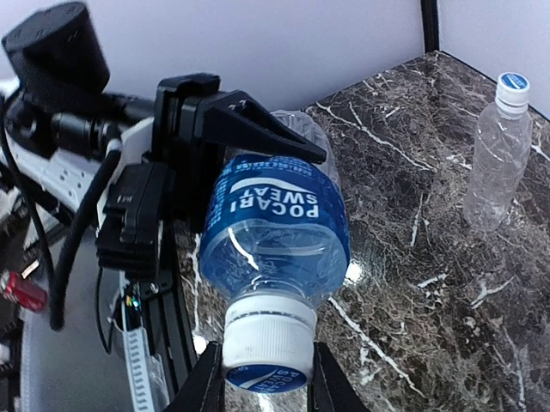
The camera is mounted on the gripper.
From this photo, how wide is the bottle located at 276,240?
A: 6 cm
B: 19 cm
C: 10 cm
A: 6 cm
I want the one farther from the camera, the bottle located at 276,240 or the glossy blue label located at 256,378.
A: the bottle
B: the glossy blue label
A: the bottle
